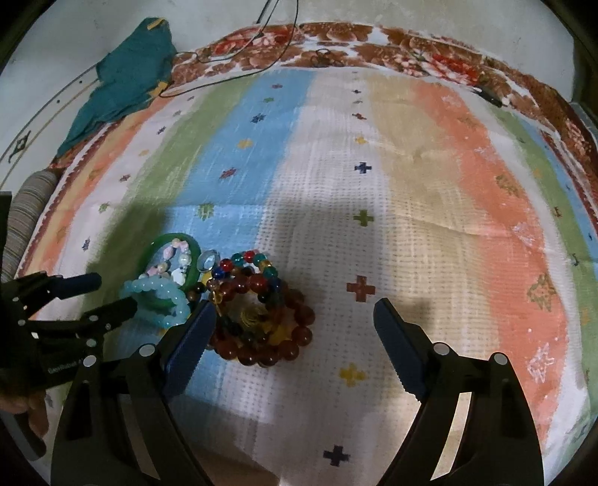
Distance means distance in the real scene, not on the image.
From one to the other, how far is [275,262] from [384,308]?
0.09 m

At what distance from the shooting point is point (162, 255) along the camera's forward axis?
7.41 inches

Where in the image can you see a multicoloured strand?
[247, 262]

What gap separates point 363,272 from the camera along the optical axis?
0.16m

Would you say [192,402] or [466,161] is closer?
[192,402]

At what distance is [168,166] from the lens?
0.26 meters

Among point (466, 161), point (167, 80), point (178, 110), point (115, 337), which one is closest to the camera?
point (115, 337)

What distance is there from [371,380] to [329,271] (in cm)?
8.0

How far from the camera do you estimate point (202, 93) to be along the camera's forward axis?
15.01 inches

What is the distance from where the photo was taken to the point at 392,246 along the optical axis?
164 mm

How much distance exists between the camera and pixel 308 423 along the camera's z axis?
0.11m

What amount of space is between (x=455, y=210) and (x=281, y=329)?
0.18m

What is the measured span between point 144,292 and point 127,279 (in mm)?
33

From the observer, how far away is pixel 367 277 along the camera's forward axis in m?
0.15

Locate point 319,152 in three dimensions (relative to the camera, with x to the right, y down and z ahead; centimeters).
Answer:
(2.2, -9.6, 22.8)

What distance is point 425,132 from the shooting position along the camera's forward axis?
24.2 centimetres

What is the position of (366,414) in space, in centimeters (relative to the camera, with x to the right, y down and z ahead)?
(4.2, 10.5, 10.9)

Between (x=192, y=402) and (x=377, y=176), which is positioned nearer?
(x=192, y=402)
